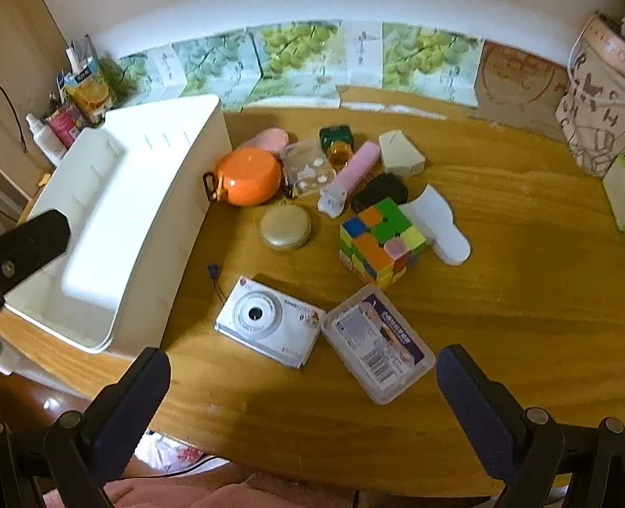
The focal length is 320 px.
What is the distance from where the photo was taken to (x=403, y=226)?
271 mm

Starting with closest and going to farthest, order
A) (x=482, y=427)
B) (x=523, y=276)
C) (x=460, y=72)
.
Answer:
(x=482, y=427), (x=523, y=276), (x=460, y=72)

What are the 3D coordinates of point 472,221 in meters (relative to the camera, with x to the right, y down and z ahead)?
(0.181, -0.037, 0.329)

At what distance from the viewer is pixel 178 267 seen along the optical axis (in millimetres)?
320

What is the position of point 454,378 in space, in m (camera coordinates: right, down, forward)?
(0.047, 0.041, 0.092)

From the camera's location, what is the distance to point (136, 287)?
248 millimetres

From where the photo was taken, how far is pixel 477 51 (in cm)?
37.3

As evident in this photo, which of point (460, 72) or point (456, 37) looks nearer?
point (456, 37)

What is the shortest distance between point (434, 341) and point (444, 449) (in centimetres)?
10.3

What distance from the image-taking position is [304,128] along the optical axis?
42.6cm

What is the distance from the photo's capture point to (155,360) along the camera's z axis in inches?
3.63

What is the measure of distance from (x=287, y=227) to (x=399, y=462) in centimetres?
25.3

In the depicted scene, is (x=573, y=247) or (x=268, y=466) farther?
(x=573, y=247)

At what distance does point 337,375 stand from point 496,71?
50.7 centimetres

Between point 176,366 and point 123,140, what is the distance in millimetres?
377

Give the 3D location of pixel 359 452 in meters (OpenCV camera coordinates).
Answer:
(0.042, 0.170, 0.236)

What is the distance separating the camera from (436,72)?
437 millimetres

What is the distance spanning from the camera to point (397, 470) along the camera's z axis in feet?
0.73

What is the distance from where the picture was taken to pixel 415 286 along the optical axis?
0.989 ft

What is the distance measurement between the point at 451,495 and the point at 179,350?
299mm

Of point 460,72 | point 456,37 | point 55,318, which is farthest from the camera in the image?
point 460,72

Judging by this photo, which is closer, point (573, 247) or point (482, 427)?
point (482, 427)

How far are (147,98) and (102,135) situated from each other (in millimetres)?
184
